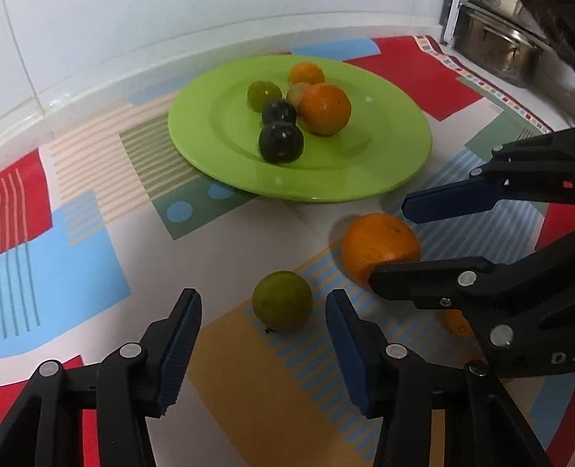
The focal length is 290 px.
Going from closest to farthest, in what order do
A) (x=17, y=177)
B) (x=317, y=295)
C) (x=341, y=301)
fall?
(x=341, y=301) < (x=317, y=295) < (x=17, y=177)

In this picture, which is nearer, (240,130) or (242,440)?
(242,440)

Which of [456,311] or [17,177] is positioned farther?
[17,177]

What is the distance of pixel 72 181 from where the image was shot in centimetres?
18.2

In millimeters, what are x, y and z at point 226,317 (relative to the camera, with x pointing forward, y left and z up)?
(138, 29, -42)

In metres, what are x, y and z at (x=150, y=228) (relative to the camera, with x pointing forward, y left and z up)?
(0.165, 0.083, 0.003)

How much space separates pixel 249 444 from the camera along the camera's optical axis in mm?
103

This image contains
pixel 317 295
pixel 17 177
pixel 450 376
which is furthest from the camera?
pixel 17 177

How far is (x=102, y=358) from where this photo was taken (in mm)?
117

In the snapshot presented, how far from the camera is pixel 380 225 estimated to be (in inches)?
5.35

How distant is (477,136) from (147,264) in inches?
12.84

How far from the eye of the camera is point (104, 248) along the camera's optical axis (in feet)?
0.505

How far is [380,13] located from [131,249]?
18.79 inches

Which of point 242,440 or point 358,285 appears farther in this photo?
point 358,285

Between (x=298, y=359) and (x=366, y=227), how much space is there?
70 mm

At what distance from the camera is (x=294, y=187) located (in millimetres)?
168

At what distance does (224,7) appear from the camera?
8.95 inches

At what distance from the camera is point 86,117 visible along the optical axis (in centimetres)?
20.5

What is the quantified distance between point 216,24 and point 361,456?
1.179 feet

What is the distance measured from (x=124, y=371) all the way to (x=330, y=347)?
0.313 ft

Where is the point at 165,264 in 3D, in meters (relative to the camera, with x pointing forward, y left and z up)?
(0.152, 0.068, -0.018)

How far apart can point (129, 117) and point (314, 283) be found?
0.213 m

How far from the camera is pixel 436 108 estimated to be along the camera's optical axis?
0.905 feet
